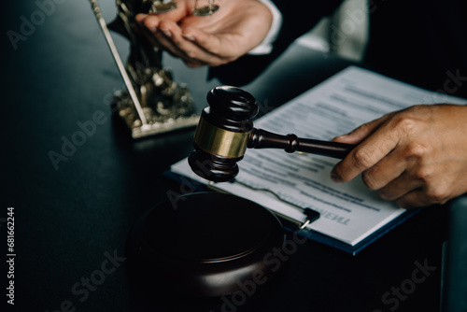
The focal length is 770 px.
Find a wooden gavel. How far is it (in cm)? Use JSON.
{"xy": [240, 136], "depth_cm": 58.4}
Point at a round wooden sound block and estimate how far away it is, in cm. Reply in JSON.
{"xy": [203, 245], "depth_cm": 57.5}
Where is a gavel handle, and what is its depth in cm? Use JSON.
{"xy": [297, 144], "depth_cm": 62.8}
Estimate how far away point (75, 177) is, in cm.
71.5
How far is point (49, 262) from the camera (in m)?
0.605
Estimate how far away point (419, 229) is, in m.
0.657
